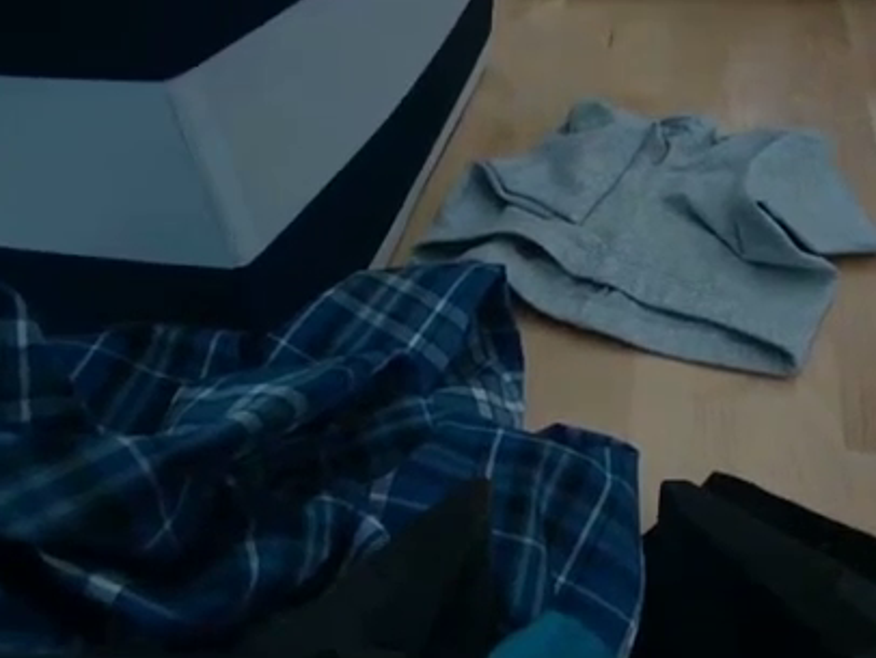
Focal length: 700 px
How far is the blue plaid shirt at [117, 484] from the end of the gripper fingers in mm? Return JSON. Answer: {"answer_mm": 82}
